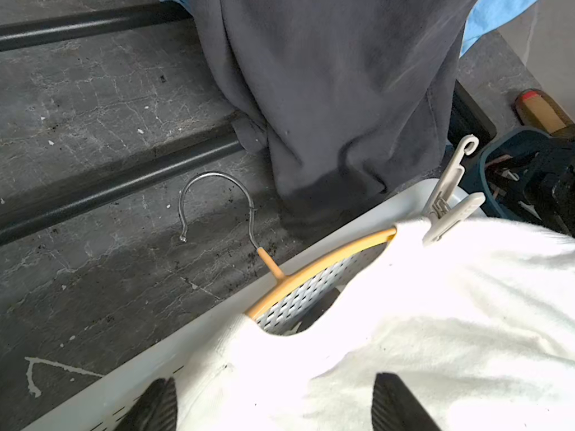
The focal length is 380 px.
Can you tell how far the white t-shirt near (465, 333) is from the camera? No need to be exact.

roughly 25 centimetres

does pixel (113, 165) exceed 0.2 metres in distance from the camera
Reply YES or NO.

YES

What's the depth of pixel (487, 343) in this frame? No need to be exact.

roughly 24 centimetres

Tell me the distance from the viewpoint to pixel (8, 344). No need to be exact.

roughly 25 centimetres

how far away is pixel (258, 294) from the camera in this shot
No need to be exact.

roughly 21 centimetres

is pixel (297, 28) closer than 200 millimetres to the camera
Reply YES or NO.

NO

